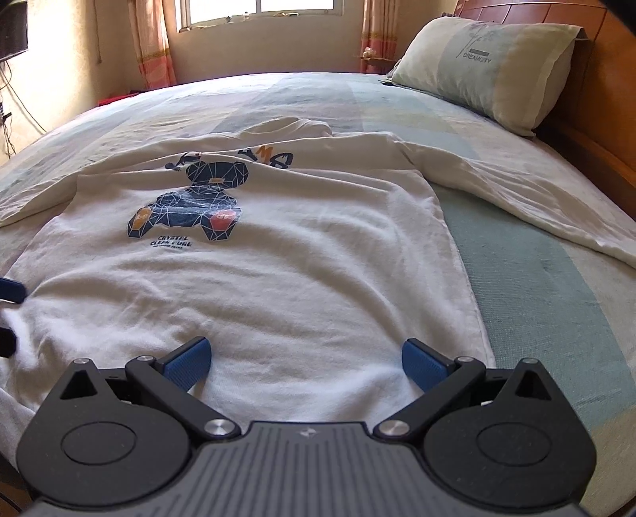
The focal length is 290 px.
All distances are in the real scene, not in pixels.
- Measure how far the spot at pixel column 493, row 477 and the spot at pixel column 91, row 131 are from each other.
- Approximately 0.979 m.
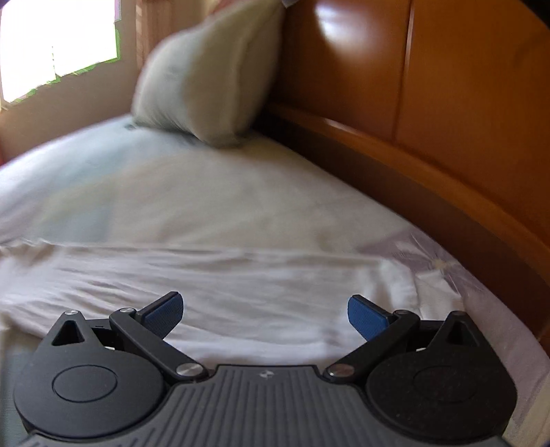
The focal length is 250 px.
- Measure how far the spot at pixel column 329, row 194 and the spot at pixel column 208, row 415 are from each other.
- Approximately 0.279 m.
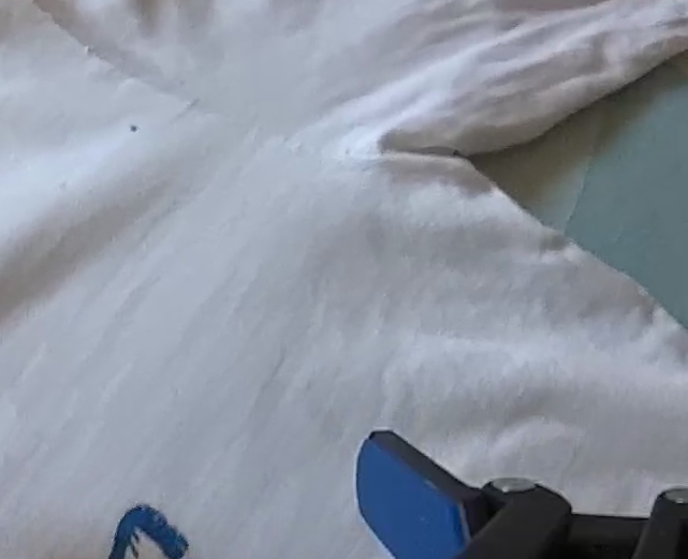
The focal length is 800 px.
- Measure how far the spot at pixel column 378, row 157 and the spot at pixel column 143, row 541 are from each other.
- Approximately 0.121 m.
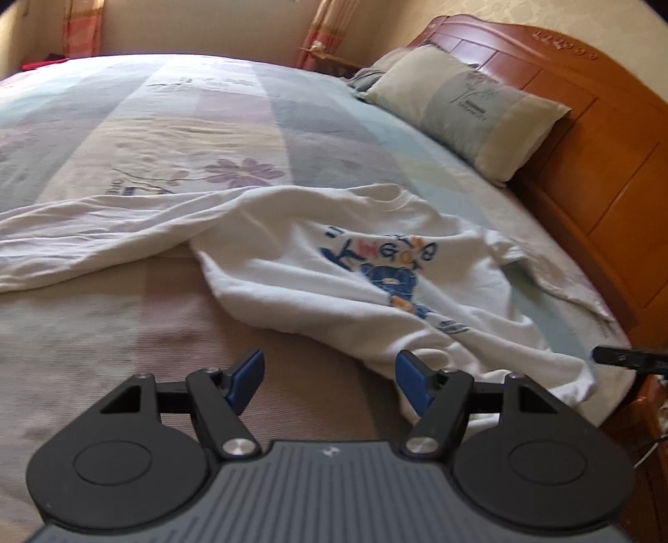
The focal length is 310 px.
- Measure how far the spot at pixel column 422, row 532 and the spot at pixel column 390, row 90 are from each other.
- Approximately 1.181 m.
